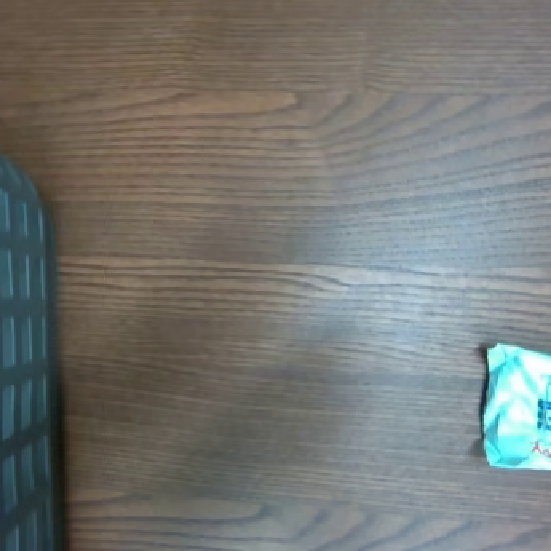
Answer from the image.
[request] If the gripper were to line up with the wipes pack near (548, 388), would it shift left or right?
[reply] right
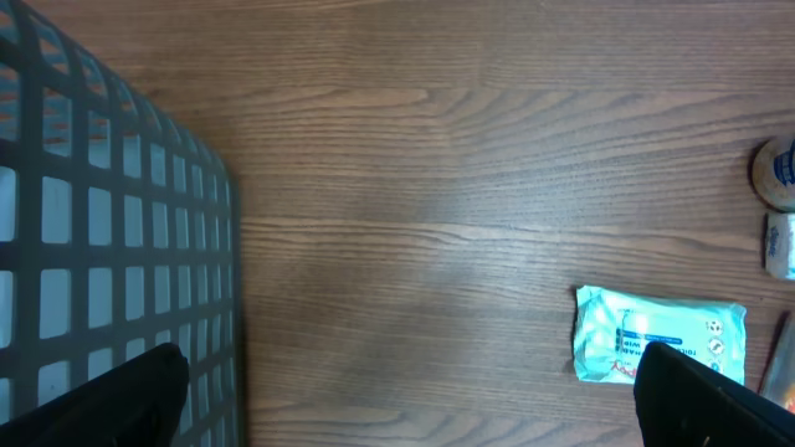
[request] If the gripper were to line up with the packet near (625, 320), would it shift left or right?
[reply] right
